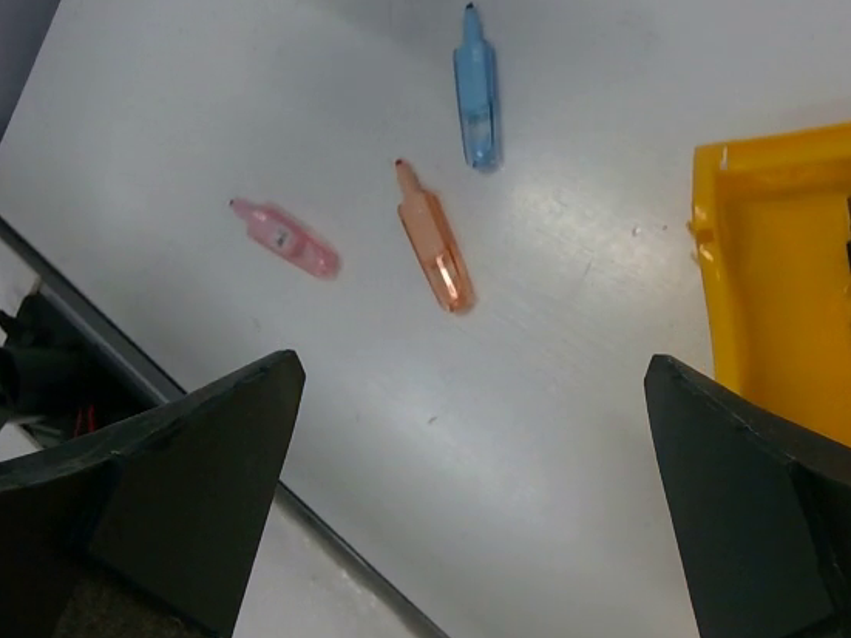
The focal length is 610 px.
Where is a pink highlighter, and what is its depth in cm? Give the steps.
Pixel: (275, 230)
Endpoints: (273, 252), (297, 219)
Span in pixels = √((297 - 273)² + (252 - 219)²) = 41 px
Real span ≈ 3.0 cm
Depth = focal length × real span / span in pixels = 610 × 3.0 / 41 = 44.6 cm
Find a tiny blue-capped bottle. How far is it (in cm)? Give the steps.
Pixel: (474, 65)
Endpoints: (455, 88), (497, 86)
Span in pixels = √((497 - 455)² + (88 - 86)²) = 42 px
Real span ≈ 2.7 cm
Depth = focal length × real span / span in pixels = 610 × 2.7 / 42 = 39.2 cm
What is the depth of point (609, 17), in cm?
37.0
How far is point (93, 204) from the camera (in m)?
0.542
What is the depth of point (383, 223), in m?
0.421
